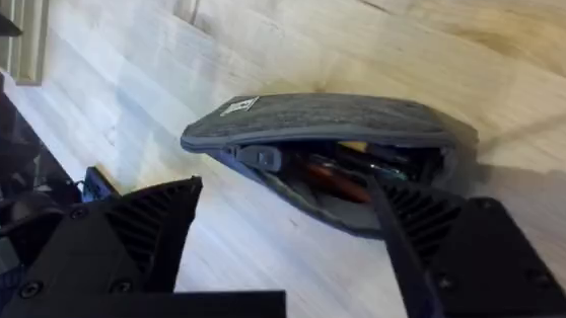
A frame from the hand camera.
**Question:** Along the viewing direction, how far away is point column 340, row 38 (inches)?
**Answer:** 12.6 inches

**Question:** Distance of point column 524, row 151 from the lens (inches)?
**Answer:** 9.6 inches

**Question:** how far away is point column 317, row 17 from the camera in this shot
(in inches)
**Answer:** 13.0 inches

